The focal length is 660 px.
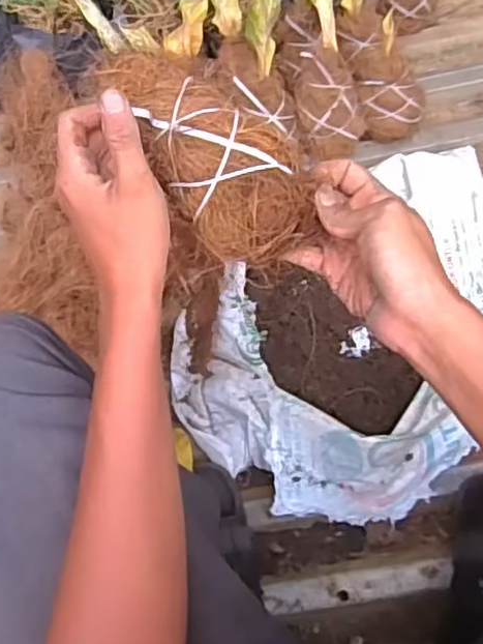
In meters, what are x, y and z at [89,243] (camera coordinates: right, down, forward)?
(-0.098, -0.053, 0.416)

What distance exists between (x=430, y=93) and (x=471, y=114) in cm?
6.2

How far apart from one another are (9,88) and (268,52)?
1.261 feet

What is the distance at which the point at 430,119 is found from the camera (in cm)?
88.4

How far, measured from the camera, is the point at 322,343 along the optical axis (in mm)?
765

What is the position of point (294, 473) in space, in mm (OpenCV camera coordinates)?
(55, 151, 729)

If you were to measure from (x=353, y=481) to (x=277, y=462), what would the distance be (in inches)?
3.15

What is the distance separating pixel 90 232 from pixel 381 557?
51.1 cm

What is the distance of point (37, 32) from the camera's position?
85.5 centimetres

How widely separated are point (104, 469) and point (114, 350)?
7.0 centimetres

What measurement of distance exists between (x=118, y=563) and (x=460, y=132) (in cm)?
70.9

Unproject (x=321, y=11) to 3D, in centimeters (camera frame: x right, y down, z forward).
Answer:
(9.8, -38.1, 75.3)

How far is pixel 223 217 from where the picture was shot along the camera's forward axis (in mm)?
413

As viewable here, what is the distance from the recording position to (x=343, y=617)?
74.6cm

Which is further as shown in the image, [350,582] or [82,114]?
[350,582]

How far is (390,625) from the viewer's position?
0.740 m

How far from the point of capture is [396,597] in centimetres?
73.6

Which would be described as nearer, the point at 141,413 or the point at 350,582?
the point at 141,413

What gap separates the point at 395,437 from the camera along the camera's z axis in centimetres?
66.6

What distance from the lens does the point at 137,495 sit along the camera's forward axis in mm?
415
